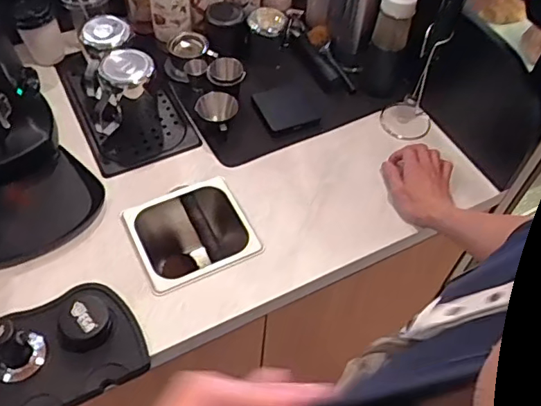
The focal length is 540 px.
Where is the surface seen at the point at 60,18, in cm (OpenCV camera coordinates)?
(-38.3, -33.7, 98.2)

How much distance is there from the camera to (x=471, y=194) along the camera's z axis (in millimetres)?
865

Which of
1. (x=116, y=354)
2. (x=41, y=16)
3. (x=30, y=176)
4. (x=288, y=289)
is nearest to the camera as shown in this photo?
(x=116, y=354)

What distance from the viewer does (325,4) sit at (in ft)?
3.396

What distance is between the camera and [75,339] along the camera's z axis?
67.9 cm

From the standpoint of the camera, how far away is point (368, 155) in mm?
906

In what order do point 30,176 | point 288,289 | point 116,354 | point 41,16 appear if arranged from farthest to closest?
point 41,16, point 30,176, point 288,289, point 116,354

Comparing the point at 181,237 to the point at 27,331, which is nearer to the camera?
the point at 27,331

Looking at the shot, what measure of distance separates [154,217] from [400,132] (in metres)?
0.448

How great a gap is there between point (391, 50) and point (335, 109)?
0.137 meters

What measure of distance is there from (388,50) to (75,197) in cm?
56.6

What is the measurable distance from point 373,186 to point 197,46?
408 mm

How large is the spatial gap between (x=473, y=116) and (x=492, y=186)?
0.403 feet

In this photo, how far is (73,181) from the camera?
2.806 ft

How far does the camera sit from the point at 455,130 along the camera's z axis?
0.935m

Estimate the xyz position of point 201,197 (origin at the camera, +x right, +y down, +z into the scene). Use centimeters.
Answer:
(-10.9, -0.8, 85.6)

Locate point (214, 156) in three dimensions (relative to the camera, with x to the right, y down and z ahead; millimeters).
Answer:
(-92, -76, 887)

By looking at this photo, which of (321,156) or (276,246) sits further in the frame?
(321,156)

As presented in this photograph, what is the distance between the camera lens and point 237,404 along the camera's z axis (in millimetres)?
234

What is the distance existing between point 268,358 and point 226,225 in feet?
0.897

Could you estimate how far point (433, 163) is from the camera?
0.853m

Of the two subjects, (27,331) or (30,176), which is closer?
(27,331)

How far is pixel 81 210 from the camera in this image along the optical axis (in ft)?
2.737
